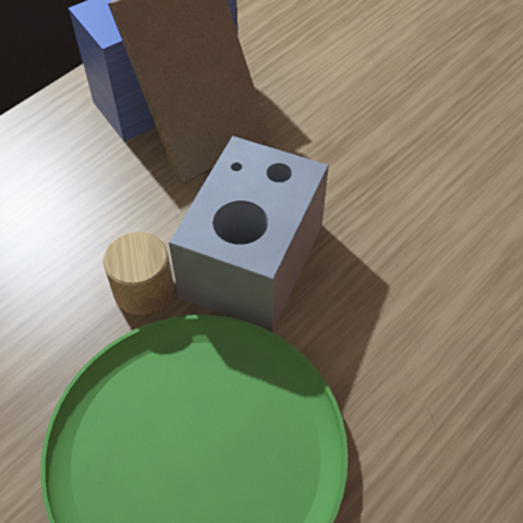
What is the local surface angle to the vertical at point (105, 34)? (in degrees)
90

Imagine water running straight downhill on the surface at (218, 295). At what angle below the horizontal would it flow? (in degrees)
90

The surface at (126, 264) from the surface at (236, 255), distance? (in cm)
7.1

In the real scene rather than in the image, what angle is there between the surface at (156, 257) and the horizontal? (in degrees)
0

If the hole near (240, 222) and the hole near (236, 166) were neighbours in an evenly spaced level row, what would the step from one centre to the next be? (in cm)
4.2

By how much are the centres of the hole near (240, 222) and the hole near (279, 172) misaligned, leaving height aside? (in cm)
4.4

